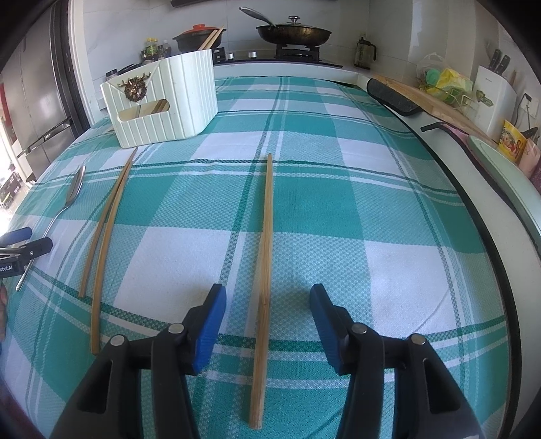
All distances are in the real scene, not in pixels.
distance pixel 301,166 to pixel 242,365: 7.3 inches
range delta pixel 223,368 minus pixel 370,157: -5.0 inches
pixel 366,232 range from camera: 6.0 inches
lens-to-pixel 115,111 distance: 8.2 inches
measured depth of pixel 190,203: 6.9 inches
